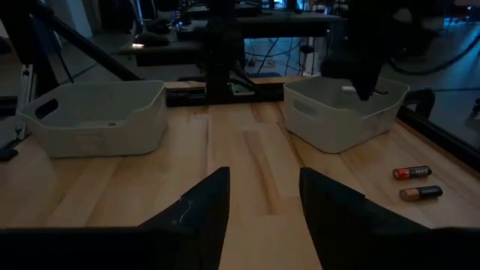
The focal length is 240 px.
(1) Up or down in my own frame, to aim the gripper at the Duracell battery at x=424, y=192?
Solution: down
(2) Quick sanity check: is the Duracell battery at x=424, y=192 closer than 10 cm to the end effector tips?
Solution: no
